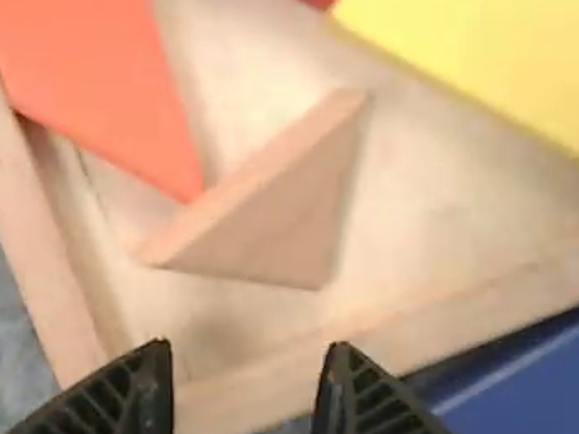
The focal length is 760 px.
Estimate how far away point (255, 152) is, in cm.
12.8
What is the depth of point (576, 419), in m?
0.141
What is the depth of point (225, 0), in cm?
12.7
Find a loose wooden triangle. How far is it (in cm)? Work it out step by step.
Pixel: (265, 205)
Endpoints: (242, 162), (330, 276)
Size in the image = √((330 − 242)² + (276 − 162)²) = 144 px
Physical size ≈ 2.5 cm
Distance from the camera = focal length × physical size ÷ size in the image = 760 × 2.5 ÷ 144 = 13.2 cm
